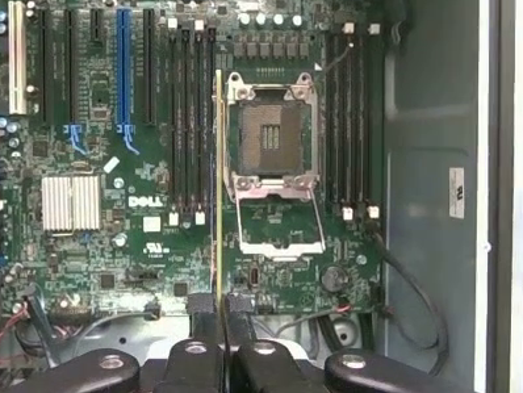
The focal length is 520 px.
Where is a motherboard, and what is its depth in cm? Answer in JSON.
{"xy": [185, 99], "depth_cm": 40.9}
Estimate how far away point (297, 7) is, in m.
0.412
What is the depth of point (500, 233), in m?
0.269
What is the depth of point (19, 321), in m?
0.411
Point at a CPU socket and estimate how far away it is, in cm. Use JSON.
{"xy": [272, 126], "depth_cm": 41.2}
